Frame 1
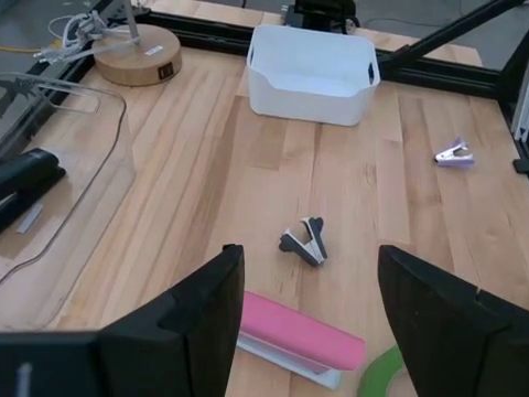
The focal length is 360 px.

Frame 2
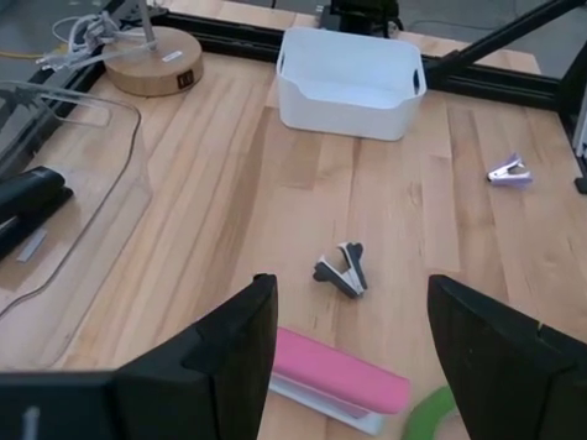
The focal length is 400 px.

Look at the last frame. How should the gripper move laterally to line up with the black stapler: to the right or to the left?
left
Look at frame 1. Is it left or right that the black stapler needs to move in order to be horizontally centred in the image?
right
